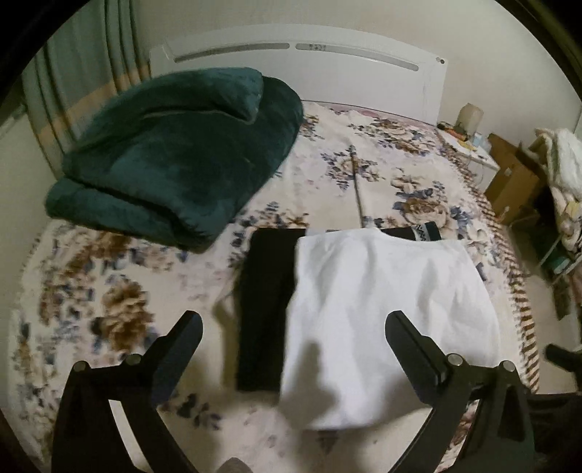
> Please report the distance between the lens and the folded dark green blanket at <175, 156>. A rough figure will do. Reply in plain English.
In this image, the depth of the folded dark green blanket at <175, 156> is roughly 40 centimeters.
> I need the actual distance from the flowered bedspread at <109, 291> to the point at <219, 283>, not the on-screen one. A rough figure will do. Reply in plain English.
From the flowered bedspread at <109, 291> to the point at <219, 283> it is 27 centimeters.
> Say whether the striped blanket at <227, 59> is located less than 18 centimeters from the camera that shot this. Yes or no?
I don't see a striped blanket.
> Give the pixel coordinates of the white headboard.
<309, 57>
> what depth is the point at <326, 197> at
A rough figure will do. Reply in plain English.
In camera coordinates, the point at <326, 197> has a depth of 56 centimeters.
